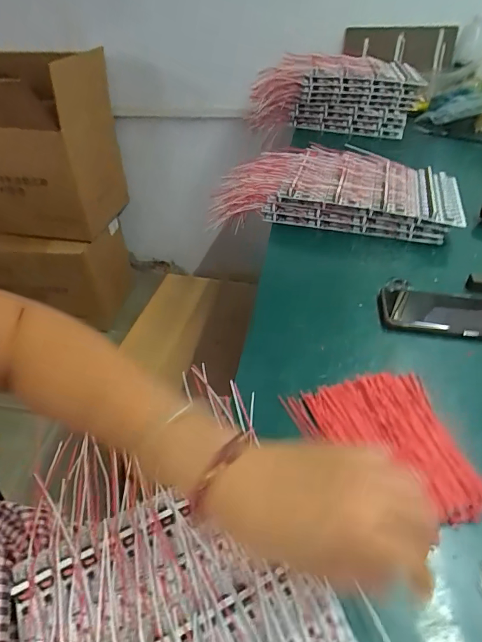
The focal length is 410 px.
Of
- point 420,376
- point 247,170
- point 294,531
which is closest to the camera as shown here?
point 294,531

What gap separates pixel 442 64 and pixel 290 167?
79.3 cm

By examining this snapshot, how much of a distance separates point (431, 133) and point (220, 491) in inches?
41.98

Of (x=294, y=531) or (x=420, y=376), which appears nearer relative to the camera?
(x=294, y=531)

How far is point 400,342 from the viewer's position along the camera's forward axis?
0.490m

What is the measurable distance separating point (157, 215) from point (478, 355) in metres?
1.371

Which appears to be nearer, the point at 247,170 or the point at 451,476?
the point at 451,476

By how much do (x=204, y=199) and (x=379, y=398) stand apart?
1.220 meters

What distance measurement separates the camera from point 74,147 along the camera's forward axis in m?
1.337

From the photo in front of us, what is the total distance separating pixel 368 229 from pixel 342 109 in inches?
19.37

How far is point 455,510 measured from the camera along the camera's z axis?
1.083 feet

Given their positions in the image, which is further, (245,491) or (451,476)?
(451,476)

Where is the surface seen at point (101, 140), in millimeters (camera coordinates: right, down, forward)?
(-463, -600, 1371)

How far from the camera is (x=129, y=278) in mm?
1758

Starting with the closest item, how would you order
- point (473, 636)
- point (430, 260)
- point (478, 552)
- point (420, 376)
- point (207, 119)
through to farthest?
point (473, 636) < point (478, 552) < point (420, 376) < point (430, 260) < point (207, 119)

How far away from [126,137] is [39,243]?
463mm

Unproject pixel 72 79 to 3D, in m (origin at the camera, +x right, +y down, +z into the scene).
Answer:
(-0.495, -0.708, 1.212)

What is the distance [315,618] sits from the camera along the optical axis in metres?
0.283

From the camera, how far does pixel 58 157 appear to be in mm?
1189

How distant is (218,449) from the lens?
0.244 metres

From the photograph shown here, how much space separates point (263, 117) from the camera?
1.097 metres

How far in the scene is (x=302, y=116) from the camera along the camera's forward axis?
40.71 inches

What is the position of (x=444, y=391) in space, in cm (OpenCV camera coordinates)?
(21.5, 7.4, 43.7)
